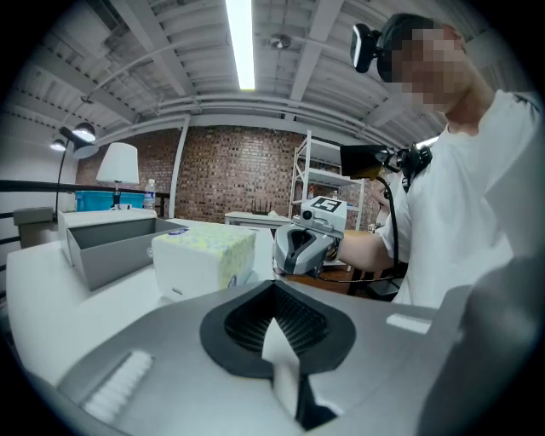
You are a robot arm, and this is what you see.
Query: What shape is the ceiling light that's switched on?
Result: It is a long, narrow straight strip.
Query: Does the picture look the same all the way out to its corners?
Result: No, the corners fade to black and the view is curved as if through a fisheye lens.
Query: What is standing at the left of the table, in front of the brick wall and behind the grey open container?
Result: A lamp with a white shade
Query: Say whether the box at 204,255 is located less than 0.44 ft from the camera that shot this. Return a boolean.
Result: true
